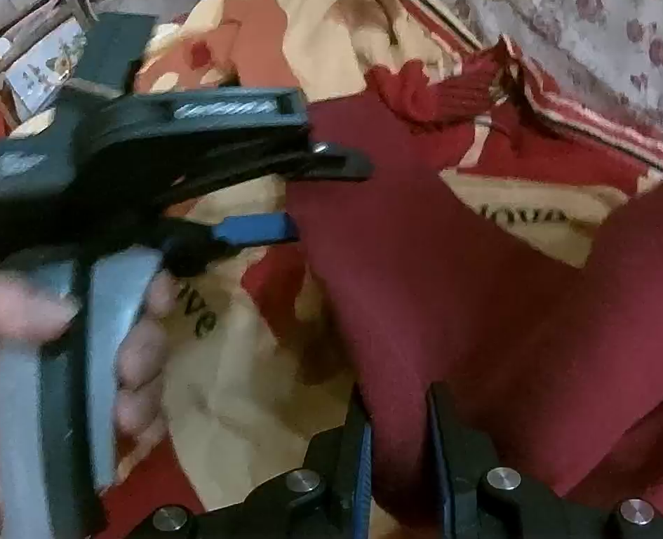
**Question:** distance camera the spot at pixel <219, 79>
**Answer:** Approx. 33.5 centimetres.

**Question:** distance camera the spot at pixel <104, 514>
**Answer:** Approx. 10.7 centimetres.

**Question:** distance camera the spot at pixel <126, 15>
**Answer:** Approx. 15.3 centimetres.

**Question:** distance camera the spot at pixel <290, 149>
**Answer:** Approx. 16.3 centimetres.

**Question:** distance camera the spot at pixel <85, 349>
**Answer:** Approx. 12.1 centimetres.

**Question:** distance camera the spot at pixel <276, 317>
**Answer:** Approx. 24.9 centimetres.

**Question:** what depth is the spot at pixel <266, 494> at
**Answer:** Approx. 7.3 centimetres.

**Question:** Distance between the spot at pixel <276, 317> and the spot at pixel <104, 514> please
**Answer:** Approx. 15.5 centimetres.

